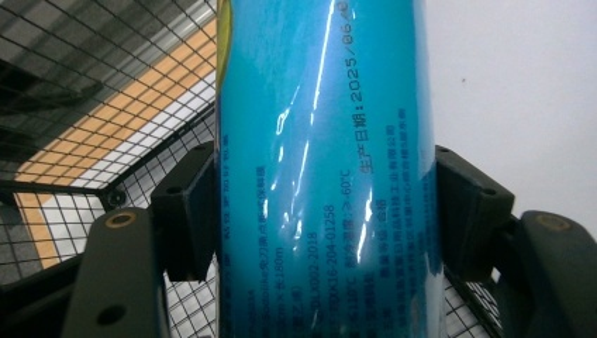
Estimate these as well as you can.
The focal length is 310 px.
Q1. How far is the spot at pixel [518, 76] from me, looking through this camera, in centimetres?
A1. 21 cm

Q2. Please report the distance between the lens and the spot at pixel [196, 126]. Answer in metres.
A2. 0.26 m

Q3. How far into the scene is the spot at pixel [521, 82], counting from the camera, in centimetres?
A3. 21 cm

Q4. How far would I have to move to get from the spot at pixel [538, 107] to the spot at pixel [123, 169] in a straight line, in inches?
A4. 13 in

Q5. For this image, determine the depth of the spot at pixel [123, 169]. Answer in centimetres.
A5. 26 cm

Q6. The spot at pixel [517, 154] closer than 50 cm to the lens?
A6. Yep

